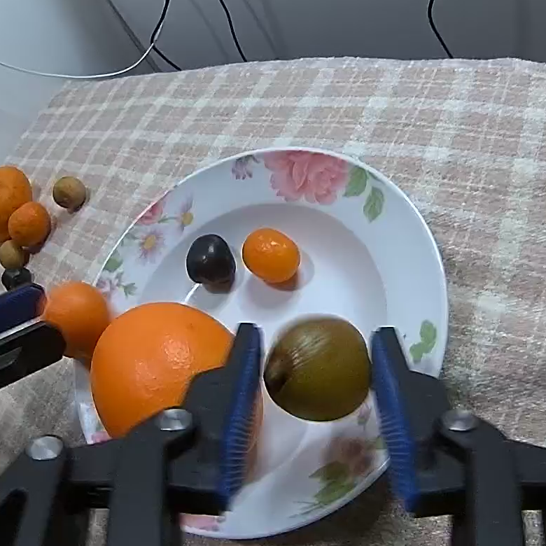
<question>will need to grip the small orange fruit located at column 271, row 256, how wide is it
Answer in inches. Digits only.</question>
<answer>1.1</answer>
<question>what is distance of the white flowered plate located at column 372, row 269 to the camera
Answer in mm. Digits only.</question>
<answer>179</answer>
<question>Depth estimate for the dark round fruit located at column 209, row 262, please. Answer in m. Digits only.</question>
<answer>0.206</answer>
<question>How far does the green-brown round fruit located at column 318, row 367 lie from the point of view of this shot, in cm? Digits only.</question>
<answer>10.9</answer>
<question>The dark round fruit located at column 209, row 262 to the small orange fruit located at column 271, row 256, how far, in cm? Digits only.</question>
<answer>3.5</answer>
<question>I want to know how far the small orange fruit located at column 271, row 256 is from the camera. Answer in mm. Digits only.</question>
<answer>193</answer>
